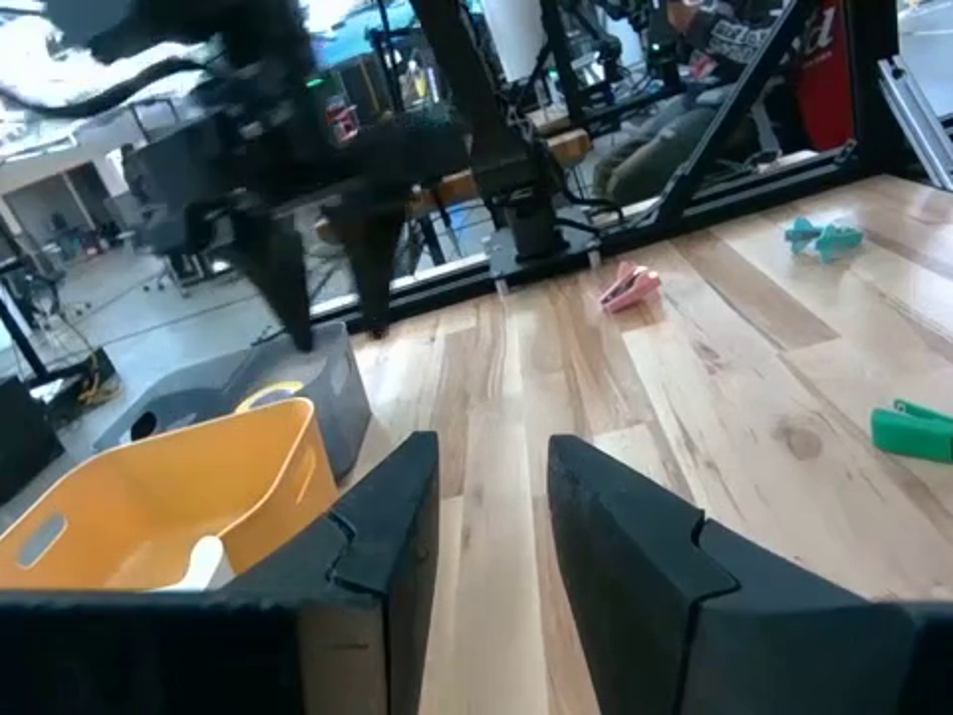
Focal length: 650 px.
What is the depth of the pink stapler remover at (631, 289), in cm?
62.5
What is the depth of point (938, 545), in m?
0.271
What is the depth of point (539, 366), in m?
0.550
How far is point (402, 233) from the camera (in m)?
0.343
